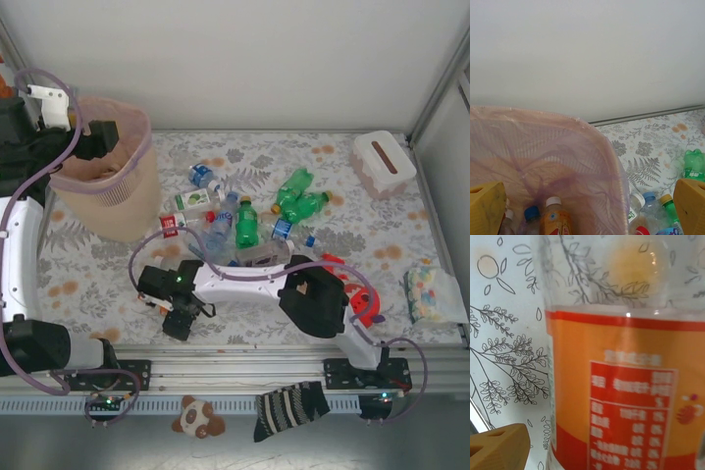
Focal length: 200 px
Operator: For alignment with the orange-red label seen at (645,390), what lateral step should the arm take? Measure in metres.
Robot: 0.007 to the right
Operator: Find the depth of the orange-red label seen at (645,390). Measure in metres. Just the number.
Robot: 0.051
